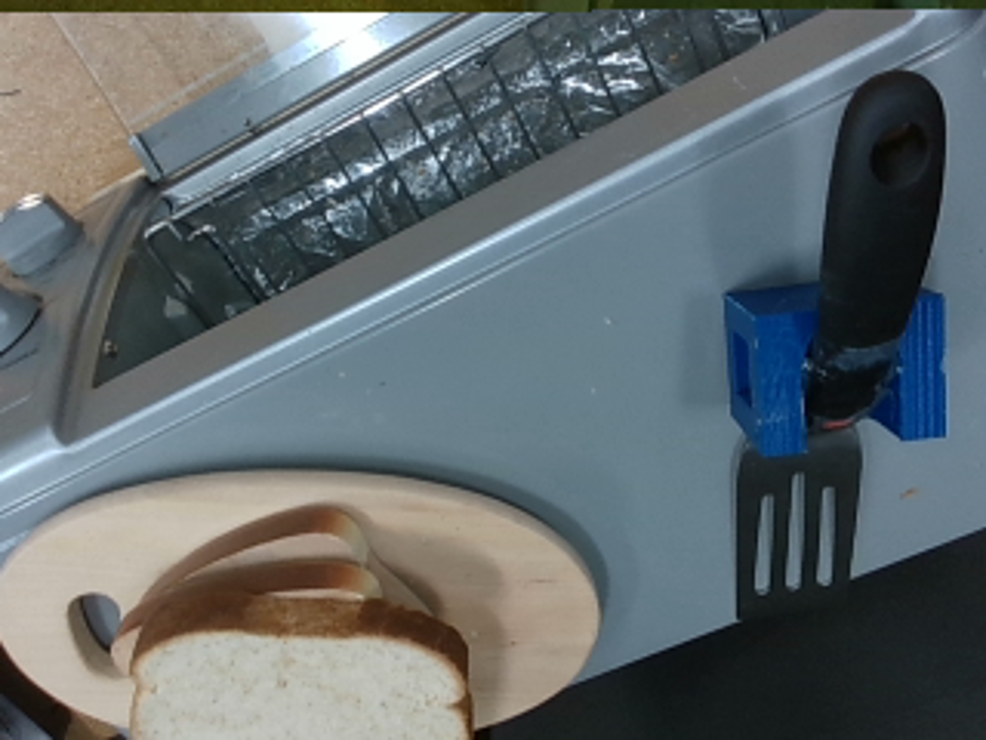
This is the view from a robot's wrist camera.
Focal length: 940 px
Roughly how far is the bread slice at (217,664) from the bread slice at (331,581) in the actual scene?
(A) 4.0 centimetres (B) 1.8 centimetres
A
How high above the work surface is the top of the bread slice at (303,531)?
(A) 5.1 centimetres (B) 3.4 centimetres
B
